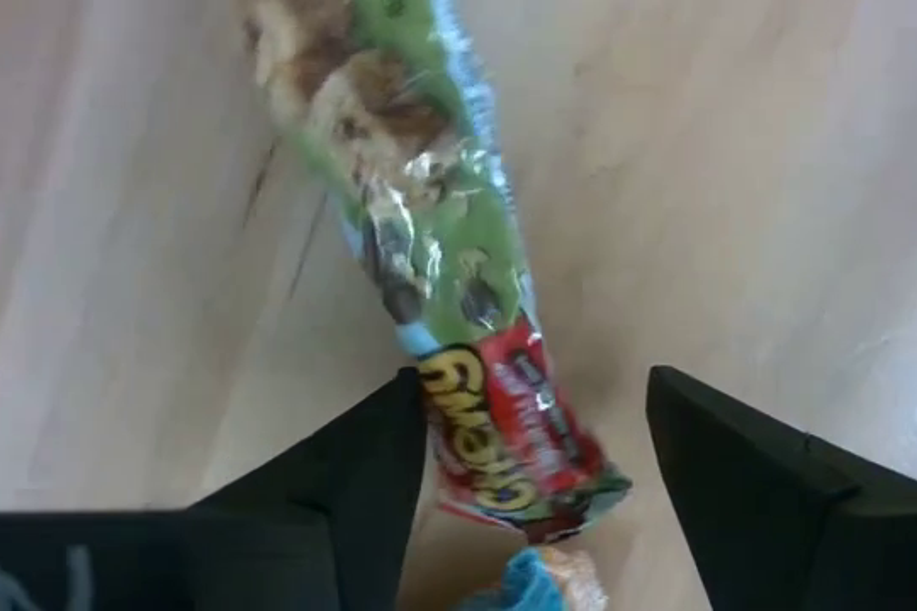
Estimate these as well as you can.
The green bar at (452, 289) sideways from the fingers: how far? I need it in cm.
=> 1.7 cm to the left
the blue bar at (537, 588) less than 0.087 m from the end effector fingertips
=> yes
